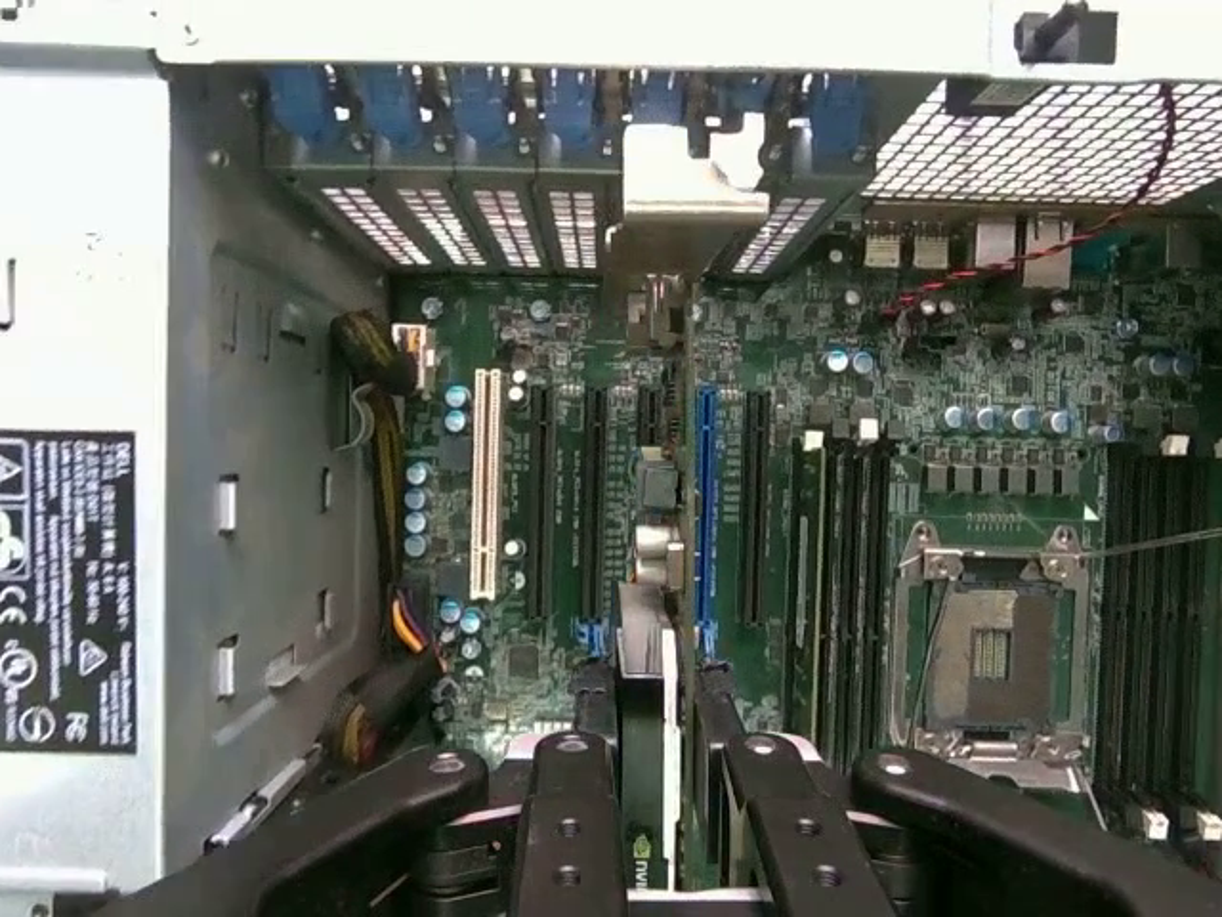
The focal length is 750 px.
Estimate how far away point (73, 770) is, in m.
0.15
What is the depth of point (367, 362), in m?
0.22
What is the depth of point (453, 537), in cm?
28.8
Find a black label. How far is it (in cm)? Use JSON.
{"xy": [65, 482], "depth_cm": 14.6}
